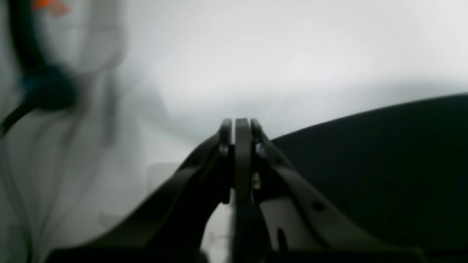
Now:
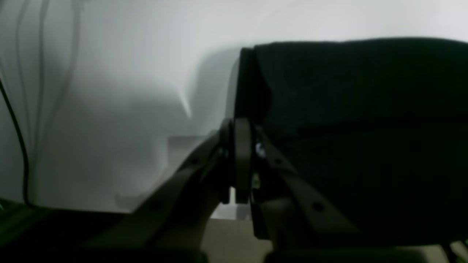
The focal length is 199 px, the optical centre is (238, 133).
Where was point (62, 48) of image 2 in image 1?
[79, 172]
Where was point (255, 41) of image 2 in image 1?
hidden
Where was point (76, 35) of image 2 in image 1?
[93, 165]
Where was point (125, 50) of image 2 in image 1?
[133, 181]
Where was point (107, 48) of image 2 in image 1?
[117, 177]
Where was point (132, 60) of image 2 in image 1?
[136, 189]
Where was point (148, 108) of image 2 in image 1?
hidden
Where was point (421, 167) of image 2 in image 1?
out of view
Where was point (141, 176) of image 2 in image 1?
out of view
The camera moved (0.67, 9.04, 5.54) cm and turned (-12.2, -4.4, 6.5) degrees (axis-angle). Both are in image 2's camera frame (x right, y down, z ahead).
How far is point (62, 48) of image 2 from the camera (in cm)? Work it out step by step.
Same point in image 1: (79, 172)
Lens distortion: small
With the camera's turn undone = (79, 172) rotated by (12.2, 4.4, -6.5) degrees = (109, 144)
Parallax in y = 144 - 48 = 96 px
Pixels from centre = 144 - 133 = 11 px
Depth = (focal length * move down - pixels from centre * move ahead) / parallax = (199 * 9.04 - 11 * 5.54) / 96 = (1798.96 - 60.94) / 96 = 1738.02 / 96 = 18.1 cm
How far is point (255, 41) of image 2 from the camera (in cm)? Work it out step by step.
Same point in image 1: hidden, so can't triangulate
Depth ~ 16.7 cm
